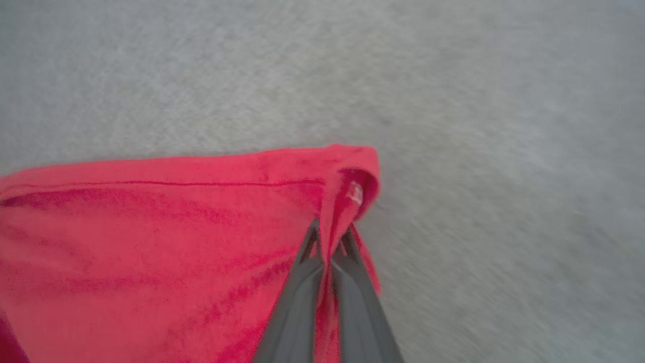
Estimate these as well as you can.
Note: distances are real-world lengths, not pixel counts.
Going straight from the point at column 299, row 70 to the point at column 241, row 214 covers 0.076 m.
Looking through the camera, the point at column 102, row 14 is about 0.135 m away.
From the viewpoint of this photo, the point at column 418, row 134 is 0.120 m away.
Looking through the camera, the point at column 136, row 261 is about 0.119 m away.
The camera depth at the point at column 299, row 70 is 0.125 m.
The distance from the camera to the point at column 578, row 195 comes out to 0.117 m.
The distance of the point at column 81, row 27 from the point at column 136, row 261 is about 0.136 m.
